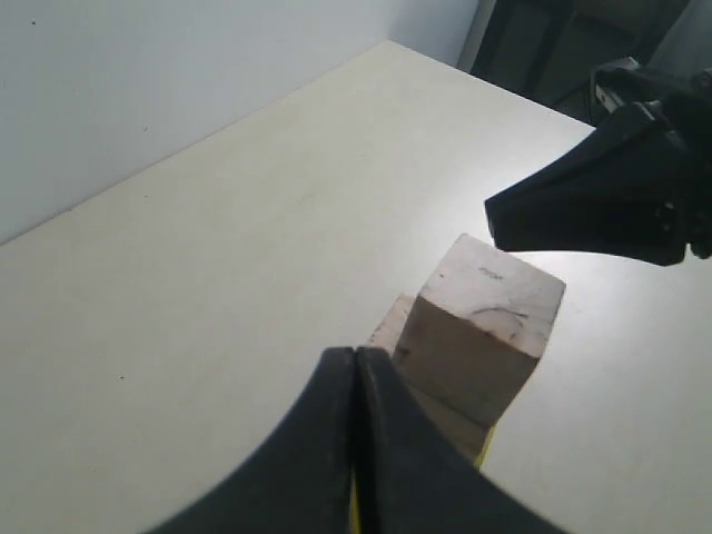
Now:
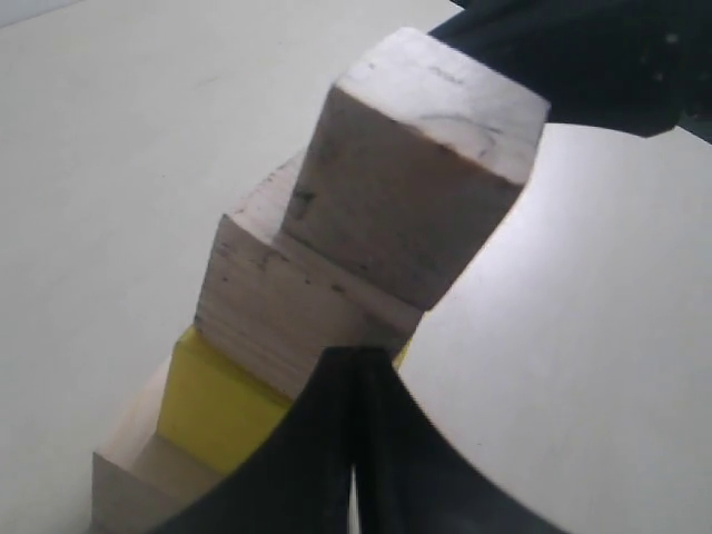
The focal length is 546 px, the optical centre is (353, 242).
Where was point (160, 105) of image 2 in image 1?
[272, 221]
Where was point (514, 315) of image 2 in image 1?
[592, 400]
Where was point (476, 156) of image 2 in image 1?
[509, 338]
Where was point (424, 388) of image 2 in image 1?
[508, 471]
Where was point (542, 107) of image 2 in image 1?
[559, 290]
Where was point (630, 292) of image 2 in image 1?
[711, 373]
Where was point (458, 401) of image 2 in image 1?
[541, 483]
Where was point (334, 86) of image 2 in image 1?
[419, 295]
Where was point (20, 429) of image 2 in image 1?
[183, 501]
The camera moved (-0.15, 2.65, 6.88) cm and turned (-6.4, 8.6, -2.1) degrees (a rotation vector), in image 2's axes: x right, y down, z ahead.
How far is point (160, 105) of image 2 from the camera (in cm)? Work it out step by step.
Same point in image 1: (272, 221)
Lens distortion: small
Without the rotation = (272, 221) rotated by (6.4, -8.6, 2.1) degrees = (186, 153)
Disparity in y = 153 − 105 = 48 px
Pixels from centre = 153 − 242 = -89 px
Depth = (focal length × move down − pixels from centre × move ahead) ÷ disparity = (546 × 2.65 − (-89) × 6.88) ÷ 48 = (1446.9 − (-612.32)) ÷ 48 = 2059.22 ÷ 48 = 42.9 cm
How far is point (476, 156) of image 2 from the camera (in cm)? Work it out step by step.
Same point in image 1: (509, 338)
Lens distortion: small
Without the rotation = (509, 338) rotated by (6.4, -8.6, 2.1) degrees = (420, 278)
Disparity in y = 278 − 156 = 122 px
Pixels from centre = 278 − 242 = 36 px
Depth = (focal length × move down − pixels from centre × move ahead) ÷ disparity = (546 × 2.65 − 36 × 6.88) ÷ 122 = (1446.9 − 247.68) ÷ 122 = 1199.22 ÷ 122 = 9.8 cm
